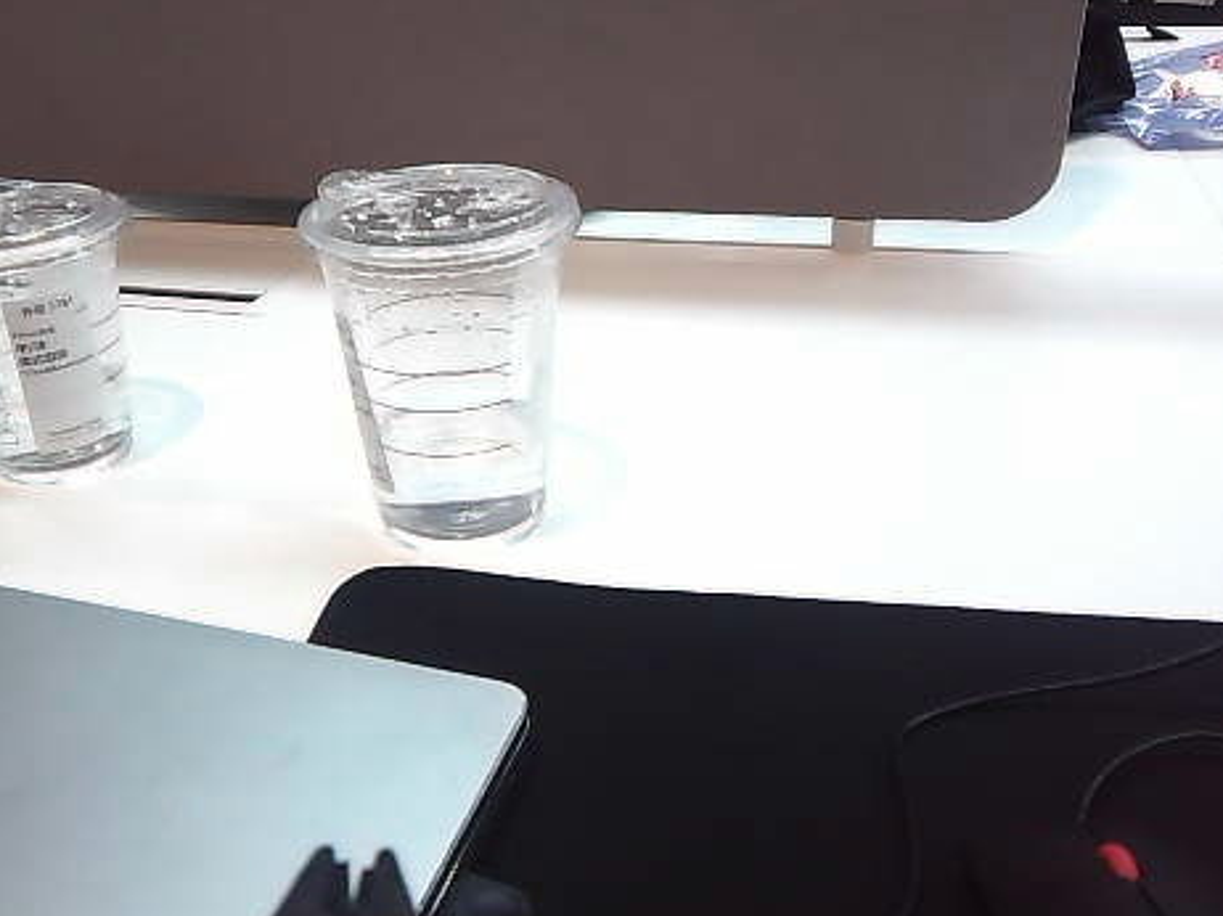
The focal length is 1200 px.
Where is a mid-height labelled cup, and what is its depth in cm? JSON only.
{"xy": [438, 252], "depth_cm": 37.0}
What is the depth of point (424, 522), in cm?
43.2
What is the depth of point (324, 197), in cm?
40.5
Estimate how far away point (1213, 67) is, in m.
0.87
